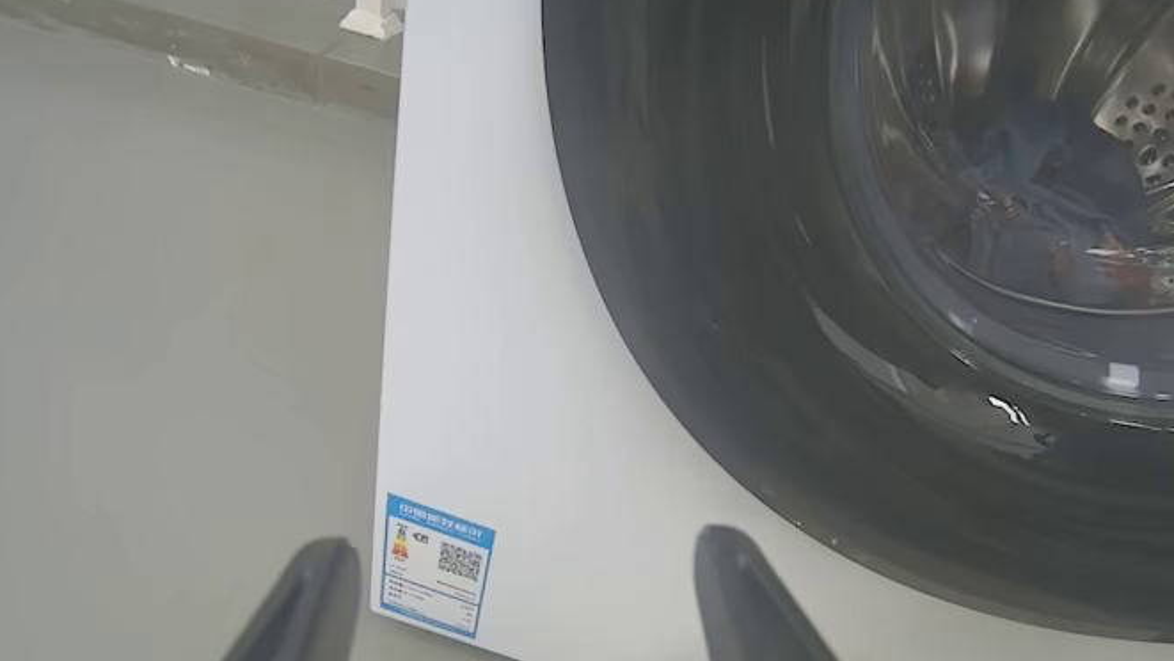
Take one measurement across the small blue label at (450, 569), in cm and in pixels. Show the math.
Actual size ≈ 6.3 cm
Edge pixels: (385, 557), (486, 577)
Size in the image = √((486 - 385)² + (577 - 557)²) = 103 px
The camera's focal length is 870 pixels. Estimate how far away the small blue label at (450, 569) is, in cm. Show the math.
Depth = focal length · actual size / size in the image = 870 · 6.3 / 103 = 53.2 cm
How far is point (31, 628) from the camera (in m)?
0.52
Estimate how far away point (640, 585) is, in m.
0.47
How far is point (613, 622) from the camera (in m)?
0.50
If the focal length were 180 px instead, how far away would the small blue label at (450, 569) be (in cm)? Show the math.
Depth = focal length · actual size / size in the image = 180 · 6.3 / 103 = 11.0 cm
